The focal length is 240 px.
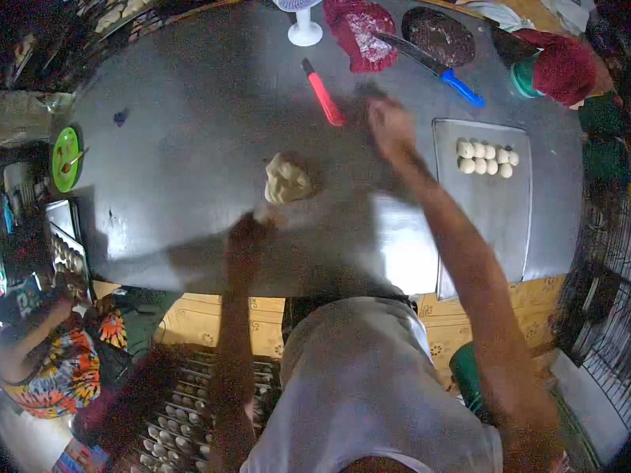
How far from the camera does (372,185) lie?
0.501 metres

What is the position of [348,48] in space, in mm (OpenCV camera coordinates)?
(77, -428, 426)

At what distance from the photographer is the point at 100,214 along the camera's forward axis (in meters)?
0.541

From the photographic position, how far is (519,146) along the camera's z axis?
1.432 feet

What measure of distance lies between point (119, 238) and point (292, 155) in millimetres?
576

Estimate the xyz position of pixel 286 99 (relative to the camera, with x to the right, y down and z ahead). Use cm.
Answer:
(-6.2, -29.6, 45.9)

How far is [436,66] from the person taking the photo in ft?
1.294

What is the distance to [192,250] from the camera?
55.4cm

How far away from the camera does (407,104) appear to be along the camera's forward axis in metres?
0.451

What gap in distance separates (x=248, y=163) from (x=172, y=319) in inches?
68.89

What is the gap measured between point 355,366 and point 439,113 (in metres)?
0.549

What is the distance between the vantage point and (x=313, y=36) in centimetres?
41.3

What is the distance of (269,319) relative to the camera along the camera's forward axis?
61.07 inches

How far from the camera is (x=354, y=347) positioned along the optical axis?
402 mm

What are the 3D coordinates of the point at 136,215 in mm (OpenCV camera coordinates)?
(-499, -59, 540)
